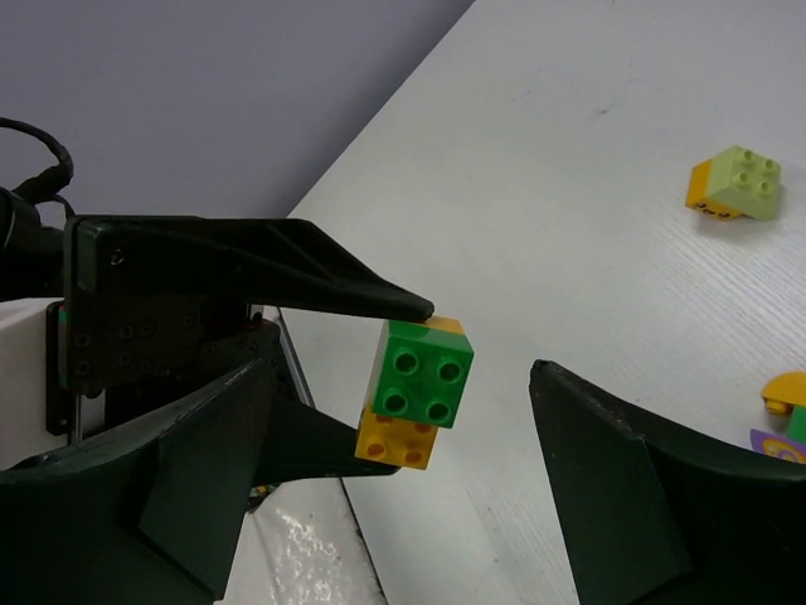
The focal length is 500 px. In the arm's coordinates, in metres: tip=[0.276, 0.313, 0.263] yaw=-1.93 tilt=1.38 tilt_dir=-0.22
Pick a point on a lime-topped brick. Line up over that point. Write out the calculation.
Lime-topped brick: at (731, 183)
Going straight down, the gripper lands at: (464, 400)
Gap right in the image: about 0.109 m
Gap up in the image: about 0.163 m
Image right, in the arm's axes = (cos(yaw), sin(yaw)) = (cos(-1.93), sin(-1.93)) = (-0.352, -0.936)
Image up, in the arm's axes = (-sin(yaw), cos(yaw)) = (0.936, -0.352)
Move = gap right * image right + gap up * image up = 0.109 * (-0.352, -0.936) + 0.163 * (0.936, -0.352) = (0.114, -0.159) m
Goal = tip + move = (0.276, 0.313) + (0.114, -0.159) = (0.390, 0.154) m
Distance to move = sqrt(0.114^2 + (-0.159)^2) = 0.196 m
Lined up already (within 0.02 m)? 0.196 >= 0.02, so no
